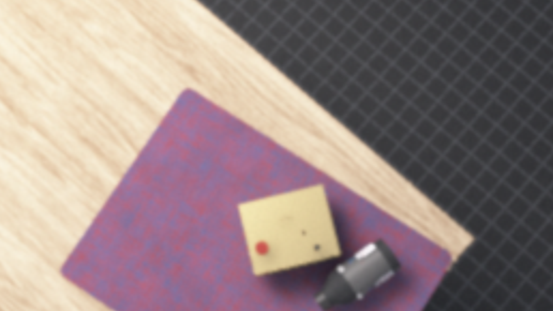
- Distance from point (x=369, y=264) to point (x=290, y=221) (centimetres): 13 cm
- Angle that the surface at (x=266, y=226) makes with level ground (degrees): 0 deg
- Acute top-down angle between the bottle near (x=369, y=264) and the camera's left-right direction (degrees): 35 deg
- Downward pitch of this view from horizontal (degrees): 78 deg
